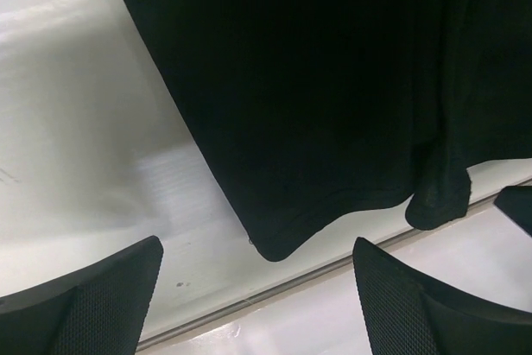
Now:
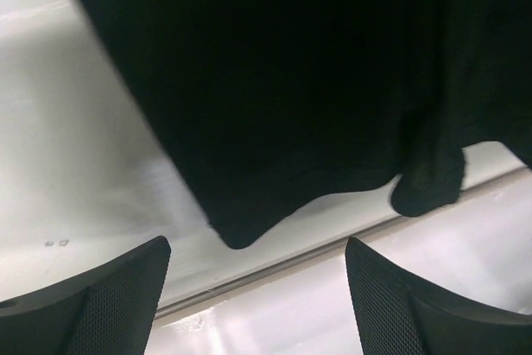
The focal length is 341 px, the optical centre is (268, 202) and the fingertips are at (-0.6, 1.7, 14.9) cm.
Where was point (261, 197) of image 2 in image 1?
[295, 216]
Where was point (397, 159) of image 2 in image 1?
[411, 181]
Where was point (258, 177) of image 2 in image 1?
[293, 199]
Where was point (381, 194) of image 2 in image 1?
[397, 211]
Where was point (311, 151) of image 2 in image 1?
[338, 177]
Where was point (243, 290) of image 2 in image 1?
[275, 299]
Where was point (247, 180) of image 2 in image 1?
[283, 202]
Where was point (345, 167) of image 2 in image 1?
[367, 190]
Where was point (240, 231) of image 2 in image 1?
[277, 246]
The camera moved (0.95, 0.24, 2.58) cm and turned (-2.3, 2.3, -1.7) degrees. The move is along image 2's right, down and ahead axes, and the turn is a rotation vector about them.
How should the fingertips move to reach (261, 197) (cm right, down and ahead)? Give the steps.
In image 1: (295, 216)
Lens distortion: small
With the camera's turn undone = (295, 216) rotated by (2.3, -2.3, 1.7) degrees = (281, 203)
Shift in x = 281 − 261 = 20 px
Pixels from centre = 281 − 268 = 13 px
Depth = (focal length × move right − pixels from centre × move ahead) ÷ shift = (341 × 0.95 − 13 × 2.58) ÷ 20 = (323.95 − 33.54) ÷ 20 = 290.41 ÷ 20 = 14.5 cm
Right of the camera = (x − centre x) × depth ÷ focal length = (261 − 268) × 14.5 ÷ 341 = -0.3 cm
Down from the camera = (y − centre y) × depth ÷ focal length = (197 − 202) × 14.5 ÷ 341 = -0.2 cm
From the fingertips = (right, down, depth) − fingertips = (-0.3, -0.2, 14.5) − (-0.6, 1.7, 14.9) = (0.3, -1.9, -0.4) cm
Would the fingertips close on that exact spot? maybe
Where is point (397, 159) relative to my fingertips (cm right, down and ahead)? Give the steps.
In image 1: (411, 181)
Lens distortion: small
With the camera's turn undone = (411, 181) rotated by (2.3, -2.3, 1.7) degrees = (396, 172)
Shift in y = 172 − 159 = 13 px
Pixels from centre = 172 − 202 = -30 px
Depth = (focal length × move down − pixels from centre × move ahead) ÷ shift = (341 × 0.24 − (-30) × 2.58) ÷ 13 = (81.84 − (-77.4)) ÷ 13 = 159.24 ÷ 13 = 12.2 cm
Right of the camera = (x − centre x) × depth ÷ focal length = (397 − 268) × 12.2 ÷ 341 = 4.6 cm
Down from the camera = (y − centre y) × depth ÷ focal length = (159 − 202) × 12.2 ÷ 341 = -1.5 cm
From the fingertips = (right, down, depth) − fingertips = (4.6, -1.5, 12.2) − (-0.6, 1.7, 14.9) = (5.2, -3.2, -2.7) cm
Would the fingertips close on that exact spot? no
